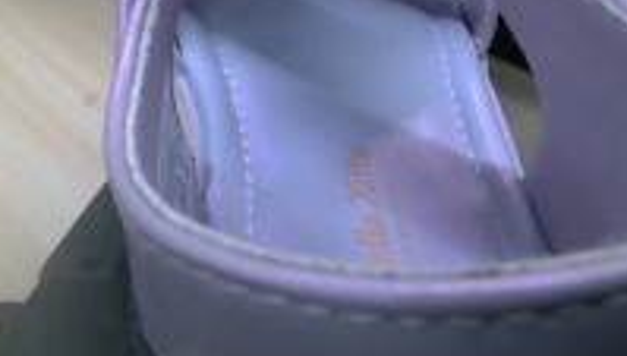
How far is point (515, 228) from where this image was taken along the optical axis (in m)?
0.095

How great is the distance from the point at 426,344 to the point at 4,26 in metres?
0.253

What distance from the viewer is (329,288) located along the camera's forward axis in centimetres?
5.5

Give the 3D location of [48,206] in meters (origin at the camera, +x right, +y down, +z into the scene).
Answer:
(-0.077, 0.008, 0.199)

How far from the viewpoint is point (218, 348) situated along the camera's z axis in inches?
2.46

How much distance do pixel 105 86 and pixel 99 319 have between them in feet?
0.574

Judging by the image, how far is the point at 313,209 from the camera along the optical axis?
0.312 feet

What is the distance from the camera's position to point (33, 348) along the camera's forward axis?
6.4 centimetres

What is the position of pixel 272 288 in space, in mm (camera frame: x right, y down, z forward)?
(-3, 9, 56)

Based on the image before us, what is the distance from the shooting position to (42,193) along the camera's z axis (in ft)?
0.665

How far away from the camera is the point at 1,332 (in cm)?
6.6

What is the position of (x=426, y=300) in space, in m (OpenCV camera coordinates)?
(0.009, 0.010, 0.054)

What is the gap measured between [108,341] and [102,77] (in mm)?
180

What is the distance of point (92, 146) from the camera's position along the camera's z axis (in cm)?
21.5

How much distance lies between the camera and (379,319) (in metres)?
0.055
